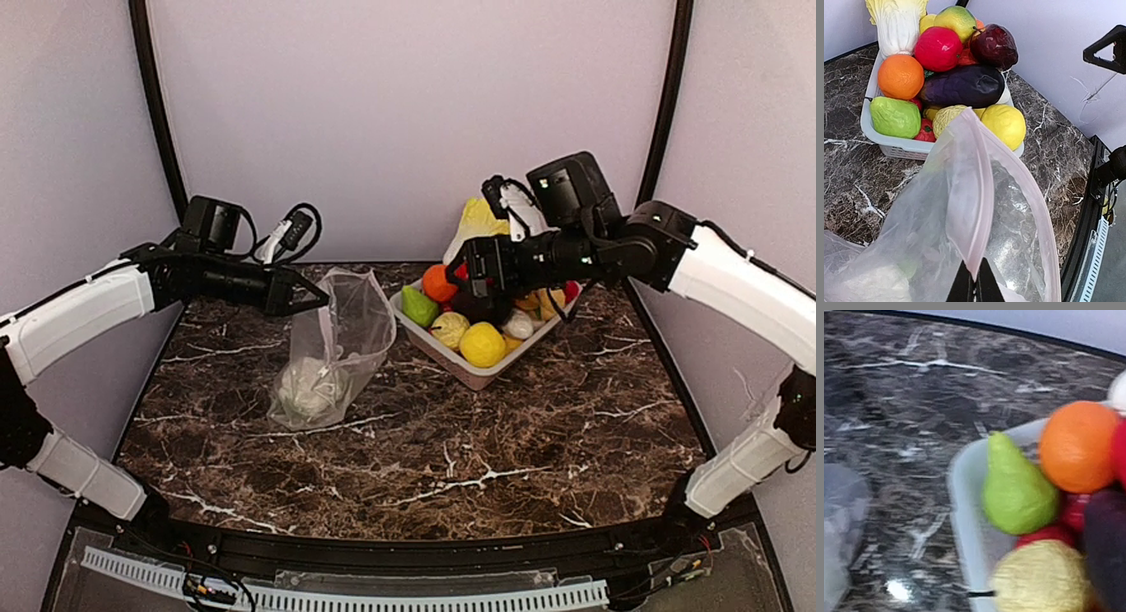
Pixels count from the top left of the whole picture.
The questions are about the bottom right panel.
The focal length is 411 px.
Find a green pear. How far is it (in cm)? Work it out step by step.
Location: (1016, 486)
Edge pixels: (984, 513), (1035, 464)
Size in pixels = √((1035 − 984)² + (513 − 464)²) = 71 px
Real size ≈ 5.9 cm
Depth = focal length × real size / size in pixels = 411 × 5.9 / 71 = 34.2 cm
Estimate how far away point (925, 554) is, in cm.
44.5
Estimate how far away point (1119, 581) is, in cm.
22.5
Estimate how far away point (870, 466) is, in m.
0.521
